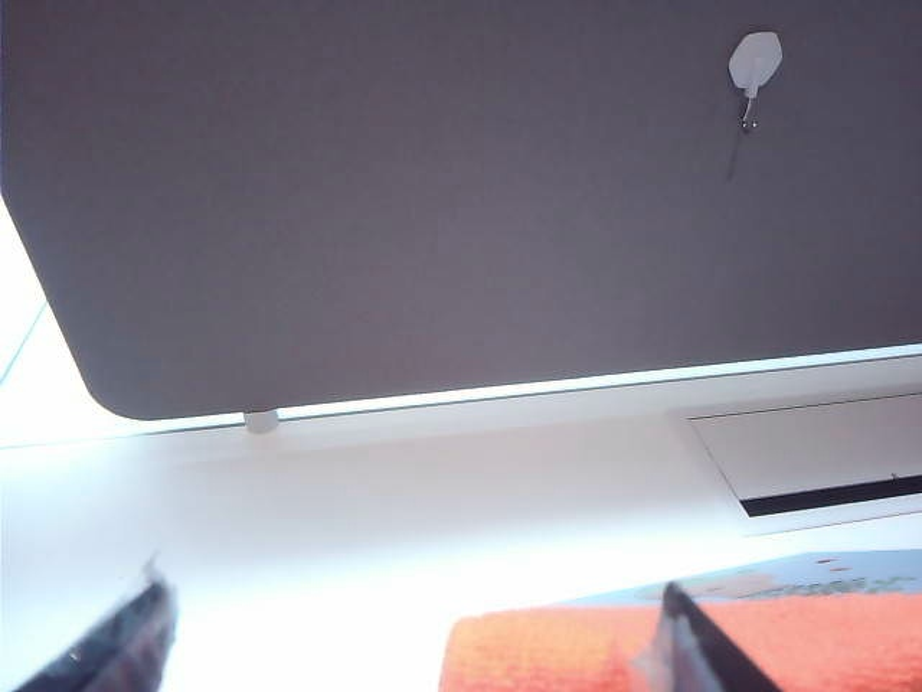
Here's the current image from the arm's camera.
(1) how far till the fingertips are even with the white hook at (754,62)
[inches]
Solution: About 13.4 in along the axis.
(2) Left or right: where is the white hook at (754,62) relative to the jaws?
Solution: I'm going with right.
